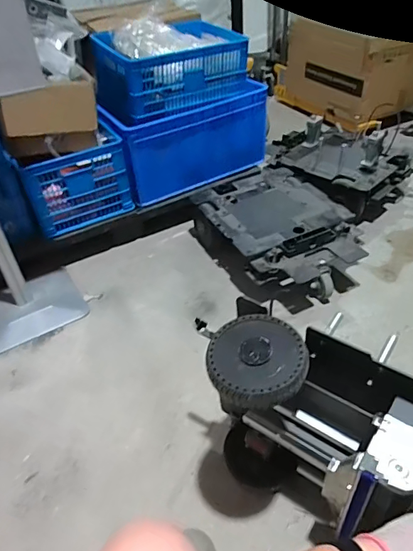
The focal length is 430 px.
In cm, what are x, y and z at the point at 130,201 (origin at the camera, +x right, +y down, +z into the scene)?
(-27.9, -27.2, 158.5)

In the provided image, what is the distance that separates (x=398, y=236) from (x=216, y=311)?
2.537 feet

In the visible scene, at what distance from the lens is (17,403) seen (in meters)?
1.152

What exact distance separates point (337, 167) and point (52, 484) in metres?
1.398

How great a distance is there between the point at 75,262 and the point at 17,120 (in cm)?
52.4

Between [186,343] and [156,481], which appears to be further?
[186,343]

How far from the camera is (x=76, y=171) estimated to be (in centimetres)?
144.3

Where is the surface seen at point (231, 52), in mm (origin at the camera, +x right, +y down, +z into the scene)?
(86, -778, 1514)

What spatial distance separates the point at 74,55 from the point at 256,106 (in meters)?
0.689

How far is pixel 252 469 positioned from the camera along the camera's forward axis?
92.5 centimetres

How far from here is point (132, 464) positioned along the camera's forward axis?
983mm

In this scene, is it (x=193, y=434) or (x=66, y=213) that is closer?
(x=193, y=434)

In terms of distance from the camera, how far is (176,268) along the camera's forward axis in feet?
5.121

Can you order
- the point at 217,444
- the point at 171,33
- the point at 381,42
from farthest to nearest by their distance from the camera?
1. the point at 381,42
2. the point at 171,33
3. the point at 217,444

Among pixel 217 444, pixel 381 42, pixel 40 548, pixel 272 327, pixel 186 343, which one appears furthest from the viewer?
pixel 381 42

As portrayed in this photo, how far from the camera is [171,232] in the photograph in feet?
5.532

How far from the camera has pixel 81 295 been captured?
1.475 meters

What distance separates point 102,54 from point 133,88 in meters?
0.175

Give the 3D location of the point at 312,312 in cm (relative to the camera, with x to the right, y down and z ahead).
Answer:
(32.9, 11.4, 134.1)

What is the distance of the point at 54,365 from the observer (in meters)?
1.244

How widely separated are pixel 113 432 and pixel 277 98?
2276mm

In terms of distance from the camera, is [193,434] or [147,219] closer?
[193,434]

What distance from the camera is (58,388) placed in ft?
3.852
